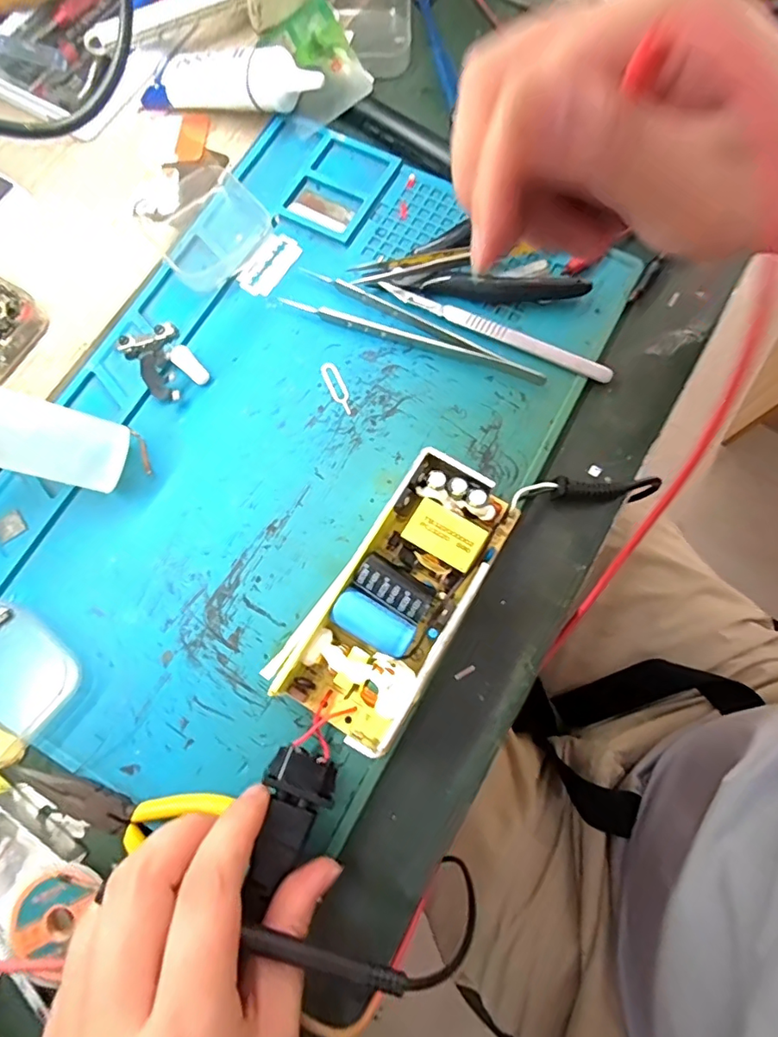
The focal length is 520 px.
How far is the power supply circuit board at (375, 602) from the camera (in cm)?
24.3
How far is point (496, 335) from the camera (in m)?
0.283
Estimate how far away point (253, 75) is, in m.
0.312
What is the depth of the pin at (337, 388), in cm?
28.4
